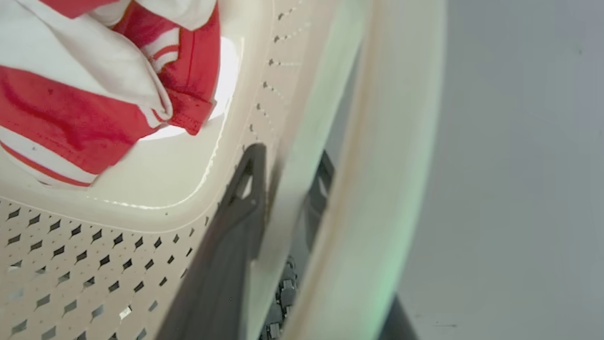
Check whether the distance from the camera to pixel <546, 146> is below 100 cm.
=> Yes.
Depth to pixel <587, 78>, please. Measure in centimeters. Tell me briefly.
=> The camera is 48.6 cm from pixel <587, 78>.
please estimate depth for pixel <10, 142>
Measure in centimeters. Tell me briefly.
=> Maybe 19.0 cm.
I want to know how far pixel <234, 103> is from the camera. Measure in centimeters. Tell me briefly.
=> Close to 22.0 cm.
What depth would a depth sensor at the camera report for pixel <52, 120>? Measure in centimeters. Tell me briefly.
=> 18.9 cm or so.
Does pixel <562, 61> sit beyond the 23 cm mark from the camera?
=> Yes.
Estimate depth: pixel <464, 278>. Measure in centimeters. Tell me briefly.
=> I'd estimate 49.0 cm.
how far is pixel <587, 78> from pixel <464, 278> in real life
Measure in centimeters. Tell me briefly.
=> That's roughly 31.8 cm.
